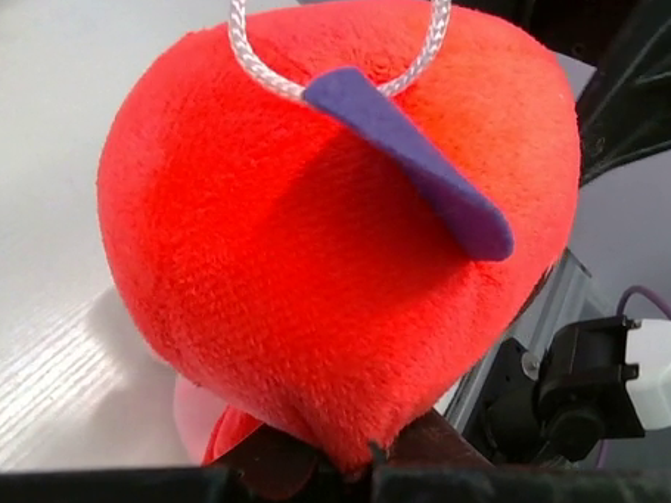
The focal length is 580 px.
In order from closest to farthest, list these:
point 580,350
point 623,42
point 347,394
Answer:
point 347,394
point 623,42
point 580,350

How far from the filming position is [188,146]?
96mm

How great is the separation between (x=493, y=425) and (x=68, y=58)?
0.429 meters

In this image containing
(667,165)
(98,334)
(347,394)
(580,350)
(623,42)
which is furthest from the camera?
(667,165)

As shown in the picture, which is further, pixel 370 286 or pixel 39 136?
pixel 39 136

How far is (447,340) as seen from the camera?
0.304 ft

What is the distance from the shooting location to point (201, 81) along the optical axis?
0.099 meters

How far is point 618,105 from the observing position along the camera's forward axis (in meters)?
0.136

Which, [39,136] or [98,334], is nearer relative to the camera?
[98,334]

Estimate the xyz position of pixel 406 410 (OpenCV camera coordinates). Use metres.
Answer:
(0.011, 0.026, 0.090)

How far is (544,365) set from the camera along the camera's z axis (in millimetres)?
416

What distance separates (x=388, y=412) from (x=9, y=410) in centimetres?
29.1

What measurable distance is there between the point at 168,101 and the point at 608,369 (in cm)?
35.5

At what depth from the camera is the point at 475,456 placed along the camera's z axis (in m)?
0.077

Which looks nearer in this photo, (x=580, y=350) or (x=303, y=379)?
(x=303, y=379)

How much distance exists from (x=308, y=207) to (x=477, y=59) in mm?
39

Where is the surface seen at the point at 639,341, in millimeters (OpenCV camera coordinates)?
(207, 61, 370)

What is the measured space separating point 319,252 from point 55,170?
0.355 m

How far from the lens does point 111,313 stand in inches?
14.38

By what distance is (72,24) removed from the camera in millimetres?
464

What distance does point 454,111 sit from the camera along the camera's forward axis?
9.6cm

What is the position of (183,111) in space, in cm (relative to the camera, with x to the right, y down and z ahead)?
(-2.4, -2.2, 9.8)
